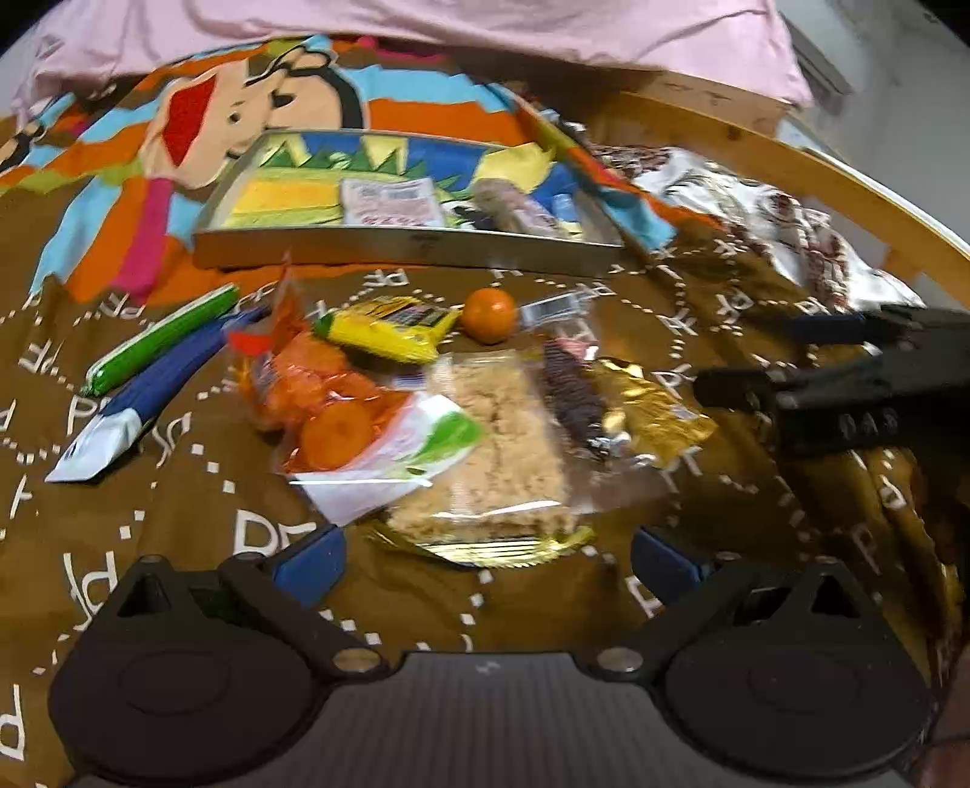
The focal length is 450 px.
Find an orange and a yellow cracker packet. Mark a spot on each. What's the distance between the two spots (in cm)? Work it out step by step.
Orange: at (490, 316), depth ~ 25.9 cm
Yellow cracker packet: at (658, 422), depth ~ 22.2 cm
Gap in the image plane ~ 10.7 cm
Depth gap = 25.9 - 22.2 = 3.7 cm
Distance = sqrt(gap in the image plane**2 + depth gap**2) = sqrt(10.7**2 + 3.7**2) = 11.3 cm
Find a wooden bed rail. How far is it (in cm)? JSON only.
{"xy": [628, 119], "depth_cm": 66.5}
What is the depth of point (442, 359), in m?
0.216
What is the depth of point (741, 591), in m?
0.075
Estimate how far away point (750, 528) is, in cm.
18.4
